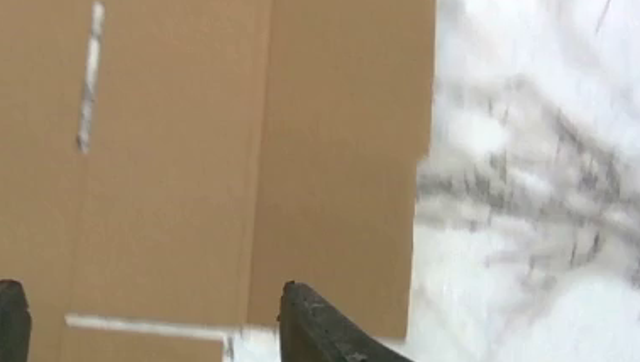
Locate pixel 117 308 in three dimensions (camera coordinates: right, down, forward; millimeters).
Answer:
(-73, 46, 257)

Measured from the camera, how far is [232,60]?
28.2 centimetres

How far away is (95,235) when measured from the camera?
26.0cm

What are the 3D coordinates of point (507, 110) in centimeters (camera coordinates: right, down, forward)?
(6.9, -2.7, 30.1)

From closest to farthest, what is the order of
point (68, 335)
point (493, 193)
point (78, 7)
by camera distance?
point (68, 335), point (78, 7), point (493, 193)

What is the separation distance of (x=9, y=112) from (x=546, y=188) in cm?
20.5

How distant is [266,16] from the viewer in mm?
288

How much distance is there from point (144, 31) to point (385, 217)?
11.5cm

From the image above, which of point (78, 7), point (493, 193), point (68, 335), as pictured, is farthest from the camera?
point (493, 193)

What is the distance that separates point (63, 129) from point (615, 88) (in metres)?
0.213

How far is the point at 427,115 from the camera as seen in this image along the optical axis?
294mm

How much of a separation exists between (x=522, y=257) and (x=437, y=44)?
0.286 feet

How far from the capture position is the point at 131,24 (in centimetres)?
27.6

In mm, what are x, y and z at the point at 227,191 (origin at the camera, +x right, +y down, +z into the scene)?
(-35, 4, 273)

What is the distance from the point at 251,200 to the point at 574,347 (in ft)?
0.428

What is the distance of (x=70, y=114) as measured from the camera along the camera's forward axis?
26.5cm

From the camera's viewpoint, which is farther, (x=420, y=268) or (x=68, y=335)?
(x=420, y=268)

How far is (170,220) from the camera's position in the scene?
0.267 metres

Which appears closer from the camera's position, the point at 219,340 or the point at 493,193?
the point at 219,340

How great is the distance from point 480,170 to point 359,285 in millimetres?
64

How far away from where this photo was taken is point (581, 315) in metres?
0.292

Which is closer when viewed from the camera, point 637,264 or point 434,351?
point 434,351

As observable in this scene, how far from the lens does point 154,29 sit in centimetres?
27.8
